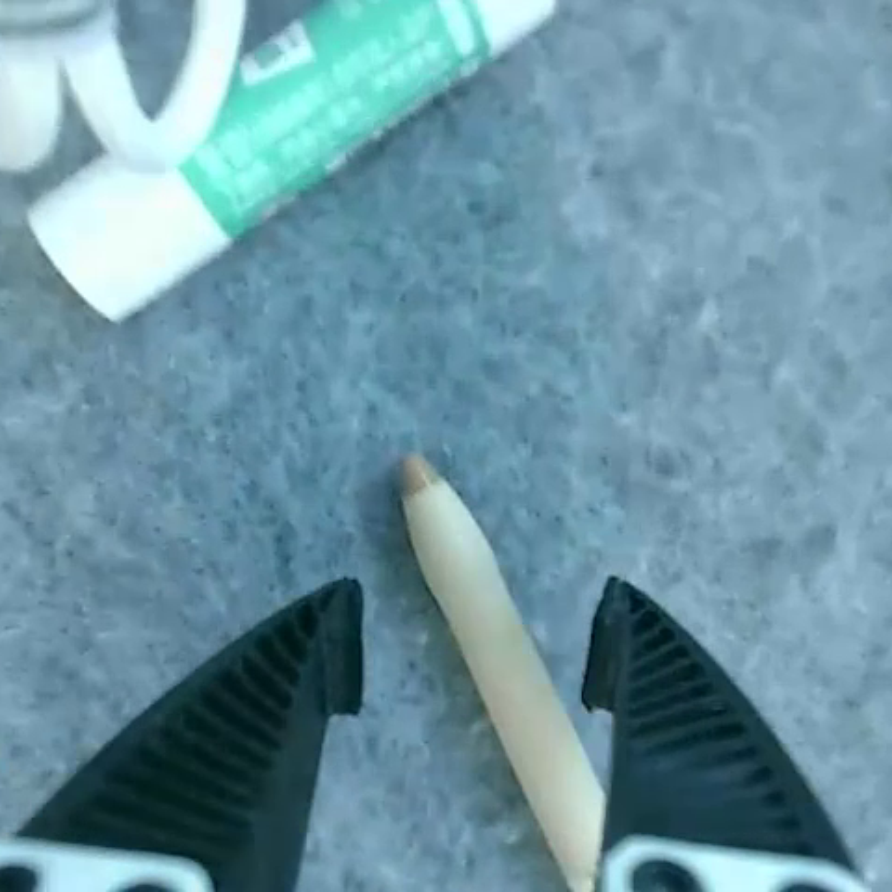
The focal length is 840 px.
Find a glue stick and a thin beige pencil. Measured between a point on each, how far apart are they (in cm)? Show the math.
Glue stick: pixel (294, 140), depth ≈ 11.4 cm
Thin beige pencil: pixel (493, 642), depth ≈ 12.7 cm
Gap across the image ≈ 7.7 cm
Depth gap = 12.7 - 11.4 = 1.3 cm
Total distance = √(gap across the image² + depth gap²) = √(7.7² + 1.3²) = 7.8 cm
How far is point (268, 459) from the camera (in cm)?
13.0
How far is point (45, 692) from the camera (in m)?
0.129
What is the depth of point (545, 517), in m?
0.130
